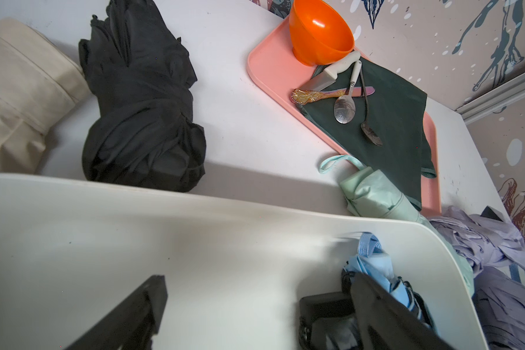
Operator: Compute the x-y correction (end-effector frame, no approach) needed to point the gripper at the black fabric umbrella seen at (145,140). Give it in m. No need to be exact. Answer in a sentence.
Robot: The gripper is lined up with the black fabric umbrella seen at (145,140) once it moves 0.08 meters to the left and 0.05 meters up.
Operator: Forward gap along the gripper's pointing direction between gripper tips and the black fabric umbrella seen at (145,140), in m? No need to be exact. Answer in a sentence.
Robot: Moving straight along its axis, the tool tip reaches the level of the black fabric umbrella seen at (145,140) after 0.06 meters.
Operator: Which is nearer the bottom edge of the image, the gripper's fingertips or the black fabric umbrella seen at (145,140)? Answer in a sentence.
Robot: The gripper's fingertips are closer to the bottom edge than the black fabric umbrella seen at (145,140).
